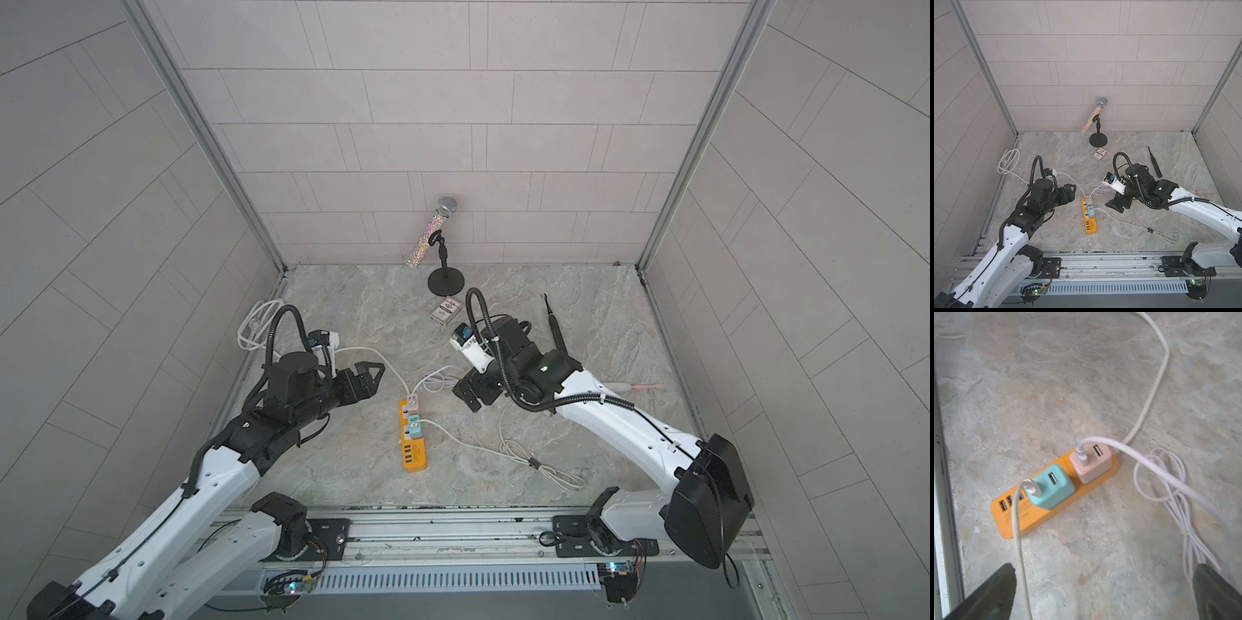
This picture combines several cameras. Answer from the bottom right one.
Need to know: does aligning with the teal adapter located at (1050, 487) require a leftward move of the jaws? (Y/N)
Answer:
Y
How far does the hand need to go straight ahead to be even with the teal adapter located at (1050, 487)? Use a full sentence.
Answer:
Counting only the direction the gripper points, the teal adapter located at (1050, 487) is ahead of the jaw tips by 11 cm.
